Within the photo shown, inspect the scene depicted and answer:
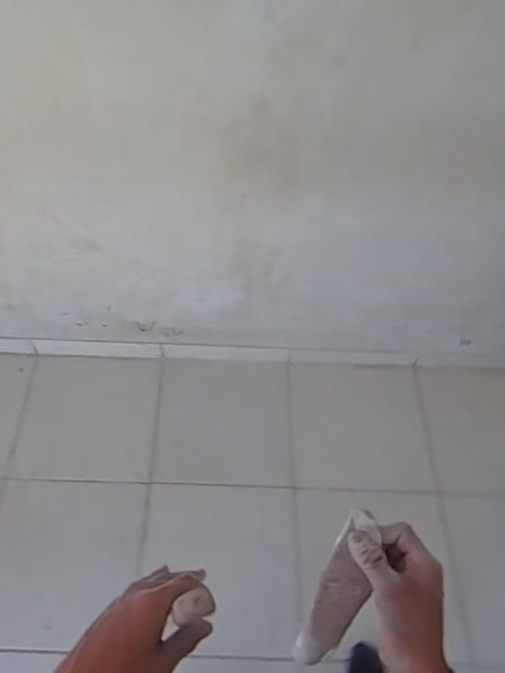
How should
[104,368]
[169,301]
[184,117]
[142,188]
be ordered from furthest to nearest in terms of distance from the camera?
[104,368] > [169,301] > [142,188] > [184,117]

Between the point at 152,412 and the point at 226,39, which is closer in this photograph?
the point at 226,39

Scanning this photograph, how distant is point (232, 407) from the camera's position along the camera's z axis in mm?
1599

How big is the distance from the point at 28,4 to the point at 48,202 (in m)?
0.450

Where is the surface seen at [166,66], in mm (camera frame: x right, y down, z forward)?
(-147, -462, 869)

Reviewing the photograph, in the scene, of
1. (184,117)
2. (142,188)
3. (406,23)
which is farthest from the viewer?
(142,188)

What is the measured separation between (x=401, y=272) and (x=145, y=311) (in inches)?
28.16

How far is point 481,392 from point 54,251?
136.7cm

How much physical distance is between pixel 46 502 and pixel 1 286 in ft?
1.999

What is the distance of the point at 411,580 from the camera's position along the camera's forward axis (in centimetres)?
44.5

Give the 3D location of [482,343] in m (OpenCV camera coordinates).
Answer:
(0.692, 0.021, 1.602)

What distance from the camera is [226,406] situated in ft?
5.244

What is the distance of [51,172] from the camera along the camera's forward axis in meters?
1.069

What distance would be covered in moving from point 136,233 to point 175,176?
7.96 inches

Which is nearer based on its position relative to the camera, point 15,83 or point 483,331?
point 15,83

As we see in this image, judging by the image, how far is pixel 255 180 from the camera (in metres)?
1.058

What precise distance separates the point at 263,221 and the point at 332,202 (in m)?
0.156

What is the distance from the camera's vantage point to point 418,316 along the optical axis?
1535mm

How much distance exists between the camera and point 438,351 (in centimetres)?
165.3

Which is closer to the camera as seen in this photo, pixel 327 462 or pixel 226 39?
pixel 226 39

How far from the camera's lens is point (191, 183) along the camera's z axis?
106.2 centimetres

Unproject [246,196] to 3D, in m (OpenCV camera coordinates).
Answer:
(-0.015, -0.298, 1.092)

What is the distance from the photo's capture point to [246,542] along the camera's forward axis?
1.381 meters
